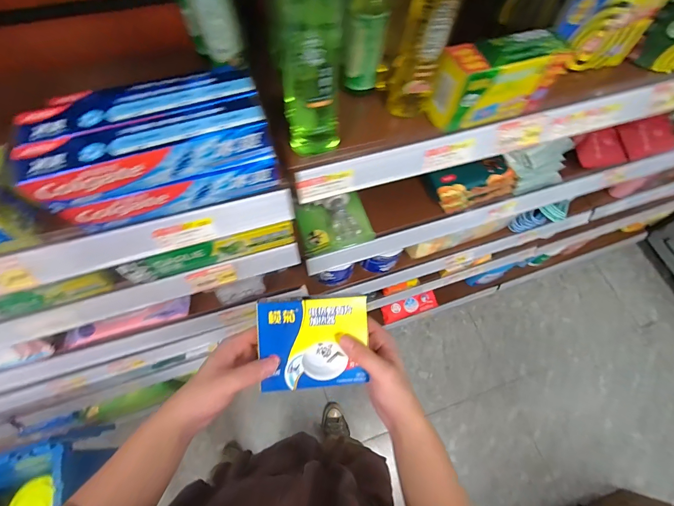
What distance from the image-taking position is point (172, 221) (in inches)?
14.20

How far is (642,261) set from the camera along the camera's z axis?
6.407 feet

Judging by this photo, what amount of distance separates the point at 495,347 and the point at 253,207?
1.75m

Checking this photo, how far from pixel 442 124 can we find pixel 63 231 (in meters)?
0.44

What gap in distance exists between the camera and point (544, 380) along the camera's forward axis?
5.546 ft

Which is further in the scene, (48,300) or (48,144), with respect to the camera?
(48,300)

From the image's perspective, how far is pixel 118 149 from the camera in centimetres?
27.8

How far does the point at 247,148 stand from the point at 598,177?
79.6cm

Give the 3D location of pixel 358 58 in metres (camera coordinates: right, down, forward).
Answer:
(0.024, -0.220, 0.367)

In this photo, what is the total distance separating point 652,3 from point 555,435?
74.33 inches

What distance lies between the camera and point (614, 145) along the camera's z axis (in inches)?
28.02

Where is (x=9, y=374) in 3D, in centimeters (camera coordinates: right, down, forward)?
(-59.4, 21.8, 59.5)

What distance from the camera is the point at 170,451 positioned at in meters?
0.36

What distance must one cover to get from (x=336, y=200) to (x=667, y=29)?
0.50m

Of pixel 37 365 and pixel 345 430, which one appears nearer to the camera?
pixel 37 365

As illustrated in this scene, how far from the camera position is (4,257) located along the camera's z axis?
1.085ft

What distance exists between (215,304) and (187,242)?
290 mm

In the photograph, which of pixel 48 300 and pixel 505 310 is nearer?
pixel 48 300

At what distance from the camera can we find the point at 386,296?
1.16 metres

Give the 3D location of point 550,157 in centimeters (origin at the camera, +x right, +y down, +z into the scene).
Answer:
(44.1, -19.8, 67.5)

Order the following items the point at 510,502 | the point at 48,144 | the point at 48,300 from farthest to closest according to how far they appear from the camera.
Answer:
the point at 510,502
the point at 48,300
the point at 48,144

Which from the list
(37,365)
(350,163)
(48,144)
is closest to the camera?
(48,144)

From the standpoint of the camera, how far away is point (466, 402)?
62.98 inches
